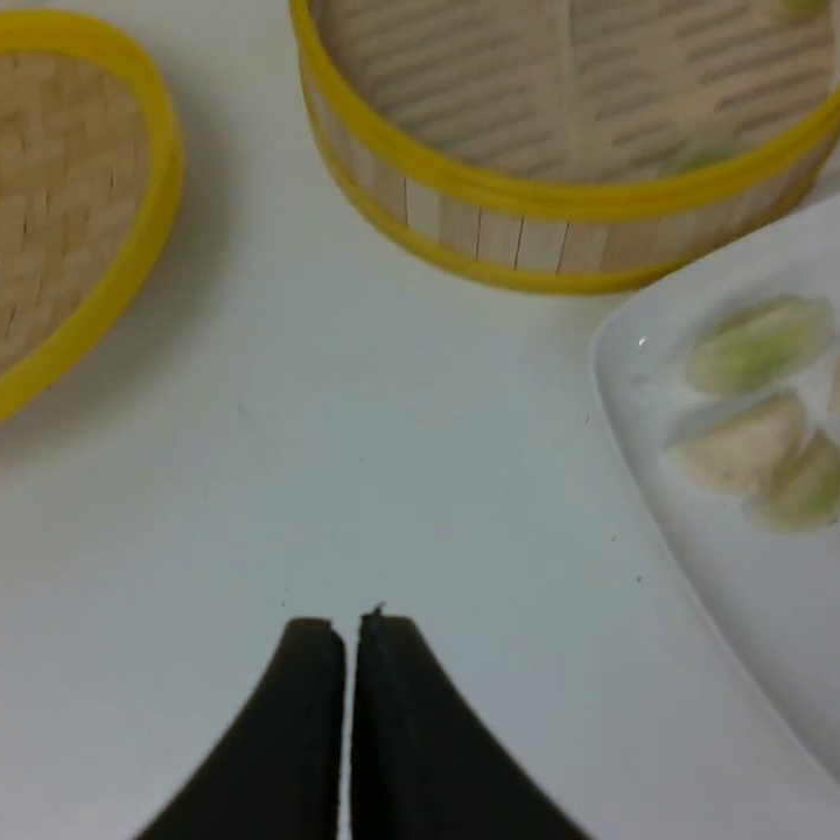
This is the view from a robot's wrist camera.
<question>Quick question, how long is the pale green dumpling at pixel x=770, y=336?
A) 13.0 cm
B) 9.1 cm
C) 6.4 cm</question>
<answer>C</answer>
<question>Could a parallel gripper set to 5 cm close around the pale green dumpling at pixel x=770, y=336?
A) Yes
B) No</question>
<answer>A</answer>
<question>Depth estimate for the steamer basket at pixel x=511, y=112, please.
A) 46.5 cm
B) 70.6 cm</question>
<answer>A</answer>
